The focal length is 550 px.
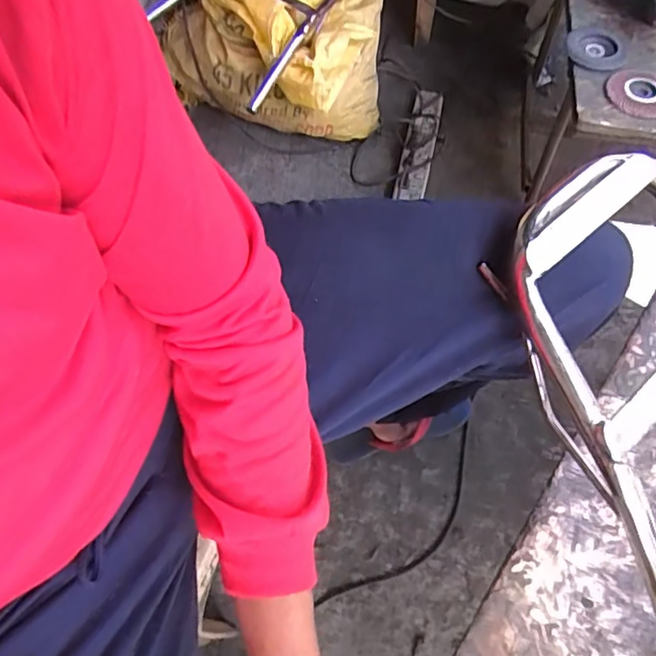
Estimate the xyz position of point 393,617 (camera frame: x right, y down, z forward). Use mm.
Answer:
(98, 431, 847)

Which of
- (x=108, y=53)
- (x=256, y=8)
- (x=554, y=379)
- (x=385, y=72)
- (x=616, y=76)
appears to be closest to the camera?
(x=108, y=53)

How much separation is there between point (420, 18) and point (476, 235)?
111.2cm

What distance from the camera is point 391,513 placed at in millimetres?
899

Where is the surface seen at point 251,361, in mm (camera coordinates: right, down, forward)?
(-47, 21, 343)

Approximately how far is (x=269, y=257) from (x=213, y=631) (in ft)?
2.260

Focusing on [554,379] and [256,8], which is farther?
[256,8]

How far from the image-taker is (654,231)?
115.1 cm

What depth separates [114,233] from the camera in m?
0.245

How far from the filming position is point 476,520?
0.893 meters

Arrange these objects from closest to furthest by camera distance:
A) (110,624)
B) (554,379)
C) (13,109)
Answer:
(13,109) → (110,624) → (554,379)

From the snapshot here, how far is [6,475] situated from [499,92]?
1.374 m

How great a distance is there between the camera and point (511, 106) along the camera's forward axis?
1.304 meters

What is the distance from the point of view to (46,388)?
24.1 cm

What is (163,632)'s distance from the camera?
388 millimetres

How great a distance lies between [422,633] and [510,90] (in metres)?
1.162

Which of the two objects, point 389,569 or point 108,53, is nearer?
point 108,53

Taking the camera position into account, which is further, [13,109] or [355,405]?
[355,405]

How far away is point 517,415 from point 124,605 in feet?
2.490

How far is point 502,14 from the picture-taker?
1285 millimetres

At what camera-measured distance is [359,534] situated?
88.8 cm

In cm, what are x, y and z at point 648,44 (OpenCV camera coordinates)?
(49.0, -43.4, 82.3)

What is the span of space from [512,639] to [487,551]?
17.02 inches
